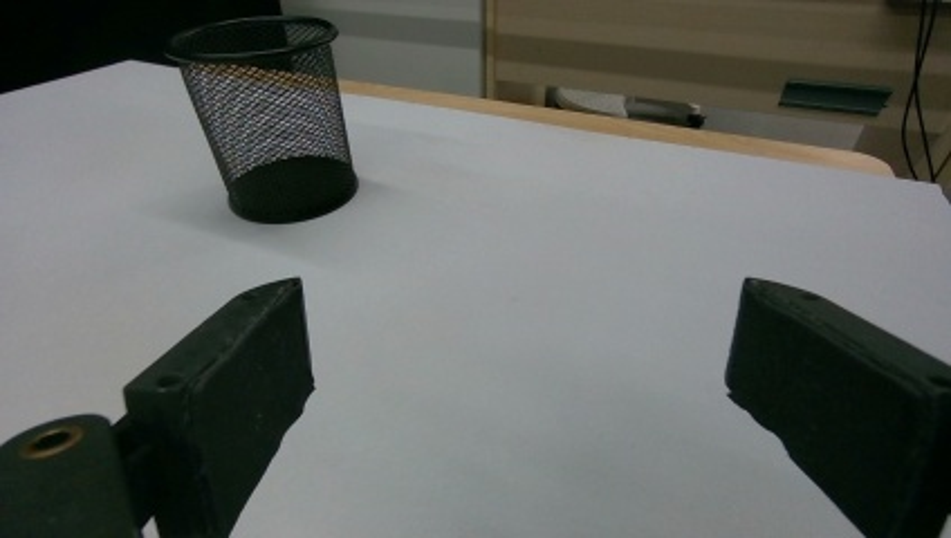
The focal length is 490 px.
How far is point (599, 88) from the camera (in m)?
1.401
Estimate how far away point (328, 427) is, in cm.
18.0
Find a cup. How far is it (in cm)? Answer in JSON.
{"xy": [256, 61], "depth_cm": 23.7}
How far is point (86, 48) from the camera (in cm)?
122.8
